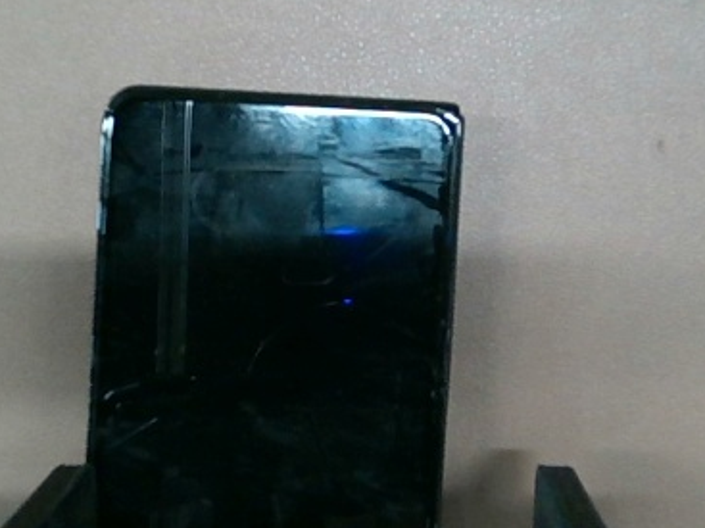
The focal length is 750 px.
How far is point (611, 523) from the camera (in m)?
0.160
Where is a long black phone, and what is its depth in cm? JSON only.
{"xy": [266, 386], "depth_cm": 14.2}
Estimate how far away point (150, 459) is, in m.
0.142
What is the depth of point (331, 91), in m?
0.155
